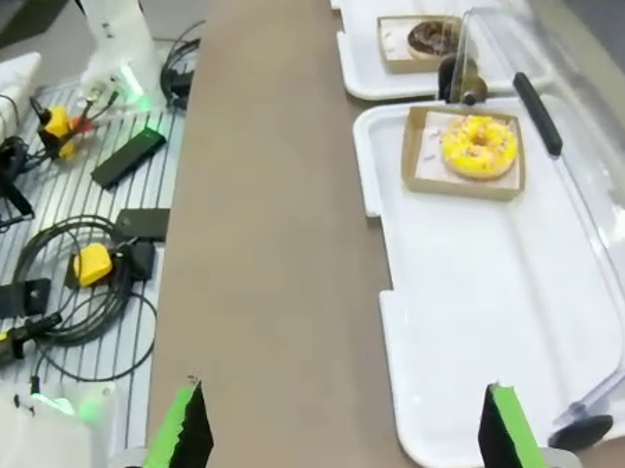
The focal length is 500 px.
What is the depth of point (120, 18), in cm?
84.9
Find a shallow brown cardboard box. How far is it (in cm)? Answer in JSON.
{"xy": [474, 189], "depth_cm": 55.6}
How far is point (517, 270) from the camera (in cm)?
50.7
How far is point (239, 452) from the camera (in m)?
0.442
